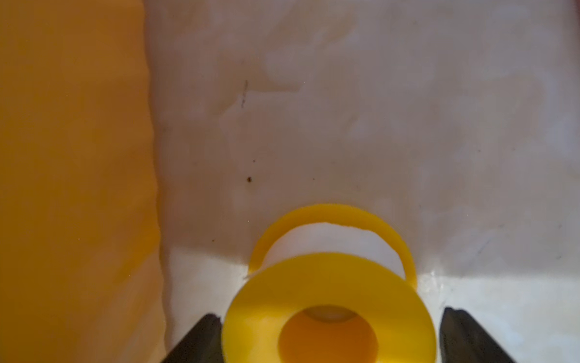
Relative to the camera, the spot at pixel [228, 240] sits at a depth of 5 in.
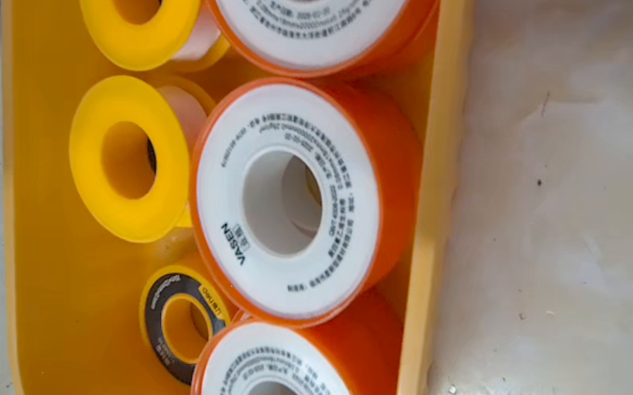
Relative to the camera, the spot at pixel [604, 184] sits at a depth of 6 in.
